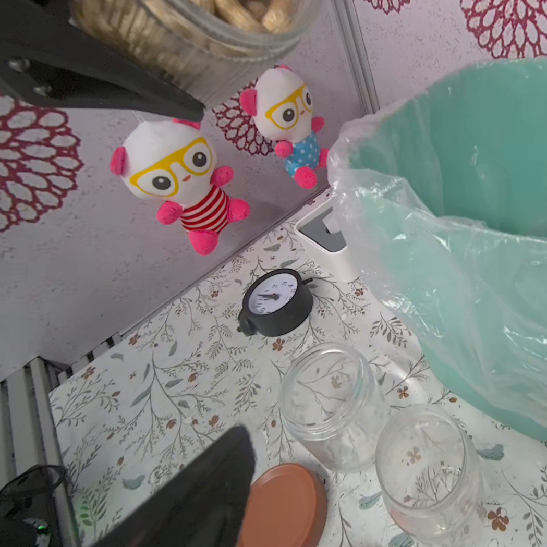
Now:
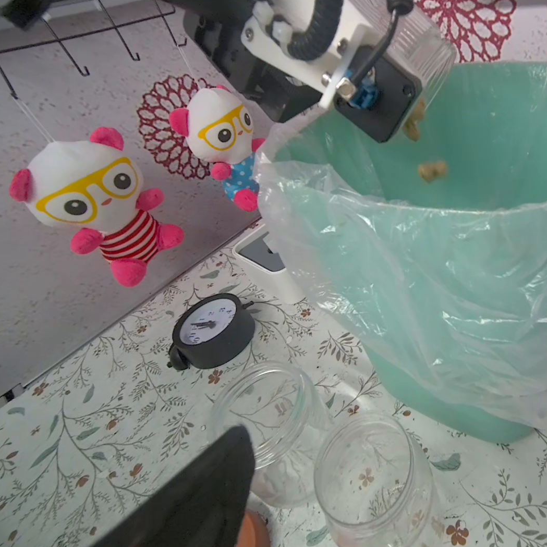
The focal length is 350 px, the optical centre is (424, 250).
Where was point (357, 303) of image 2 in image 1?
[419, 304]
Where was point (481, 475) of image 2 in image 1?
[523, 469]
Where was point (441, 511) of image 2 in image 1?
[484, 497]
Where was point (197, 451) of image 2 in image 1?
[264, 411]
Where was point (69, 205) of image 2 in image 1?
[156, 181]
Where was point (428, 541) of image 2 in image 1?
[471, 523]
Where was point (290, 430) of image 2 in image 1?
[350, 408]
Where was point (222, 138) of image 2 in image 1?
[287, 118]
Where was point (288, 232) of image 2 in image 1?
[360, 237]
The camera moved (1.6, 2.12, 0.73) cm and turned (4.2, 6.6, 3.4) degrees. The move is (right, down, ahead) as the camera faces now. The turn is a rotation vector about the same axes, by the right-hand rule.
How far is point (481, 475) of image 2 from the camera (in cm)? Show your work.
Same point in image 1: (523, 469)
Lens distortion: small, but non-square pixels can throw off triangulation
Depth ≈ 31.4 cm
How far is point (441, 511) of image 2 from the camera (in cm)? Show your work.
Same point in image 1: (484, 497)
Lens distortion: small, but non-square pixels can throw off triangulation
Depth ≈ 30.0 cm
